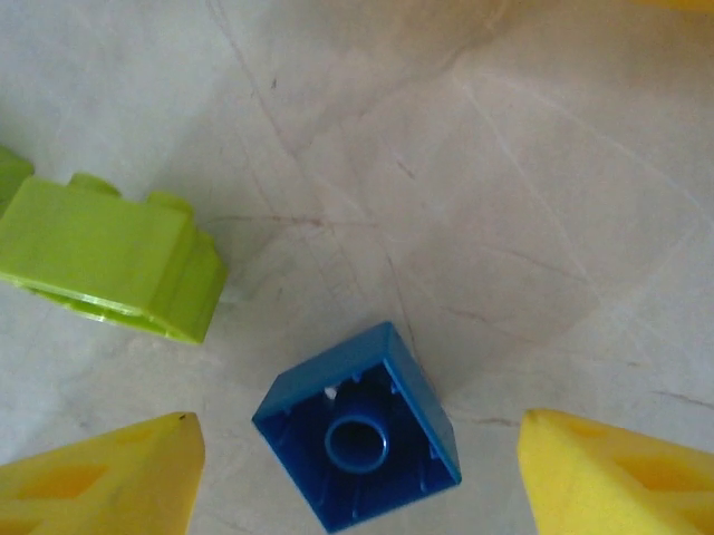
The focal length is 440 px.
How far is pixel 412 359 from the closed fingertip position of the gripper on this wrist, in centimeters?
2.1

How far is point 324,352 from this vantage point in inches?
4.21

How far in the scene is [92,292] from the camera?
0.073 m

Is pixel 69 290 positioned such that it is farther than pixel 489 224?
No

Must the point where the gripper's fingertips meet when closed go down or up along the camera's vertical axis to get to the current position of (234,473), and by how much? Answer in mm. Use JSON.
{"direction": "down", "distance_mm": 21}

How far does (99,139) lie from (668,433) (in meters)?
0.152

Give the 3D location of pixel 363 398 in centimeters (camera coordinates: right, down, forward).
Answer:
(0.2, 2.7, 9.2)

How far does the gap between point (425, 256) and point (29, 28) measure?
4.09 inches

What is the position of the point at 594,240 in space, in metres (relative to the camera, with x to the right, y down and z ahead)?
(0.053, -0.006, 0.095)

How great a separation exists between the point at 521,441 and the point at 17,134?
0.137 meters

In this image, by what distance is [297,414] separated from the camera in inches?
3.65

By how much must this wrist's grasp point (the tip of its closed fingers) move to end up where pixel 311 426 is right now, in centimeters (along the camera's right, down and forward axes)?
(-1.0, -0.1, 0.3)

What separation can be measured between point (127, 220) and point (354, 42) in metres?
0.058

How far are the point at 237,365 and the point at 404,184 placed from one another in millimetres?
62

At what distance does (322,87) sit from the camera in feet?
0.310

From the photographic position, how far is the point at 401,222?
3.91 inches

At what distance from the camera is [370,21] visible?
9.0 centimetres

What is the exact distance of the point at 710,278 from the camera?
0.309 feet

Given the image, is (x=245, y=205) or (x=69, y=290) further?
(x=245, y=205)

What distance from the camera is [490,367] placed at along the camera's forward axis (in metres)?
0.105

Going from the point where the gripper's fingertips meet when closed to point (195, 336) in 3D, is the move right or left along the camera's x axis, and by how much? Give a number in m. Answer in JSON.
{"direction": "left", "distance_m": 0.035}

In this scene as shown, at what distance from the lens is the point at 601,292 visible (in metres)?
0.098

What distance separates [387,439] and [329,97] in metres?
0.073

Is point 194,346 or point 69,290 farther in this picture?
point 194,346

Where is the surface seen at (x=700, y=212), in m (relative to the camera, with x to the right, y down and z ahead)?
(0.073, -0.012, 0.091)
